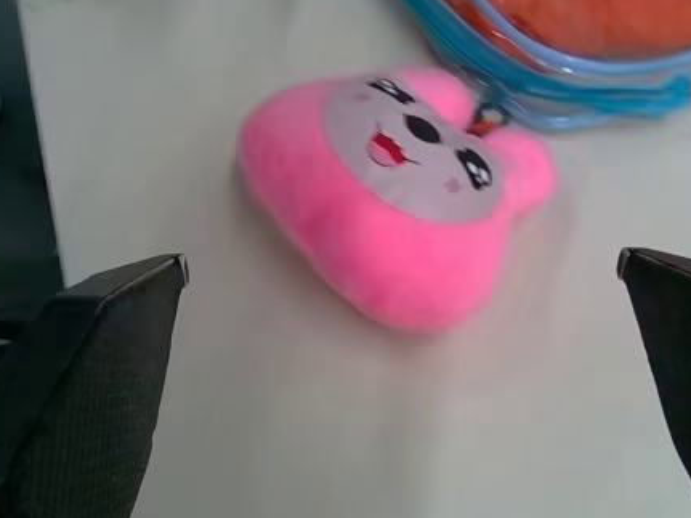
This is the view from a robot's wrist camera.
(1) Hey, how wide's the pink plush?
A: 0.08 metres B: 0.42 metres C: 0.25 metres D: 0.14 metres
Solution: A: 0.08 metres
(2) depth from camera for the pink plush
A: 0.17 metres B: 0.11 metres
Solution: A: 0.17 metres
